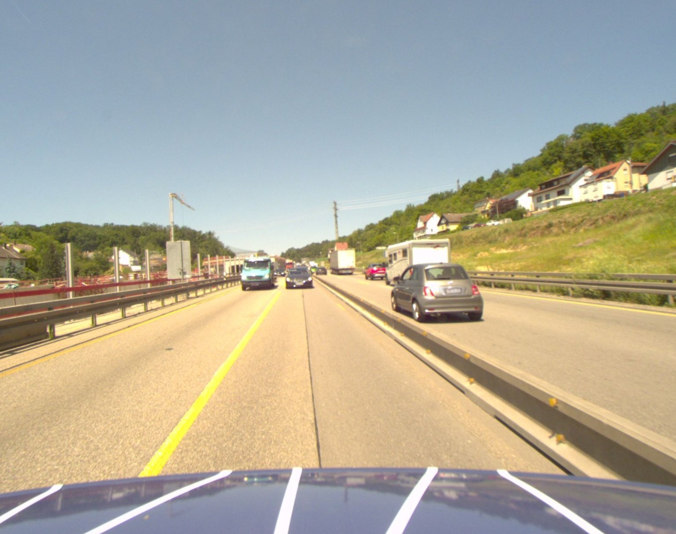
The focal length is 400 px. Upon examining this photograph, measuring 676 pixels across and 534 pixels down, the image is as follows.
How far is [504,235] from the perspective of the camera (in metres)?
80.5

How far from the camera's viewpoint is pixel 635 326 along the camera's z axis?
980 centimetres

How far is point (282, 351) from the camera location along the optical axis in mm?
7666

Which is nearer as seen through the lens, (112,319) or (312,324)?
(312,324)

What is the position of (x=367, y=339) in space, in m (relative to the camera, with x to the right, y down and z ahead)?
(0.58, 1.59, 8.84)

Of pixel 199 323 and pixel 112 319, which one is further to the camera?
pixel 112 319

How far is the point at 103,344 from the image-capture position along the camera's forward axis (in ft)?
28.4

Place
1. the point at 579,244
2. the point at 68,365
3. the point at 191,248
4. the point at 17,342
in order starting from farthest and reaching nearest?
the point at 579,244 > the point at 191,248 > the point at 17,342 > the point at 68,365

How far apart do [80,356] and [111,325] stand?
186 inches

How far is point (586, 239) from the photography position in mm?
48445

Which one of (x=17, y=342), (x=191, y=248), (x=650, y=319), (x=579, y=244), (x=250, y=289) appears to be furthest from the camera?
(x=579, y=244)

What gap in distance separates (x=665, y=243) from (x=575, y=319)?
25555 mm

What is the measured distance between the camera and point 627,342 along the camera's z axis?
26.7ft

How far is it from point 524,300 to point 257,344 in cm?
1200

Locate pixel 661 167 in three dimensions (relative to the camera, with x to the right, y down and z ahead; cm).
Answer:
(5481, -1715, 7528)

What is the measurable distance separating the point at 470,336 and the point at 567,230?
6435cm

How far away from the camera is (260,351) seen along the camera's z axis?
7.66 meters

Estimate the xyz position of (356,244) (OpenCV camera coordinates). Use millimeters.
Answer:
(2298, -3269, 60152)

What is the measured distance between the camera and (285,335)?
953 cm

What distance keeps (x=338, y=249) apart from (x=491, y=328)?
51.4m

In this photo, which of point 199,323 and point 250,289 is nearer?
point 199,323

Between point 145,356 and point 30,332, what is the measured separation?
281 centimetres

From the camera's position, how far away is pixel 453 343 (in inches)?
325
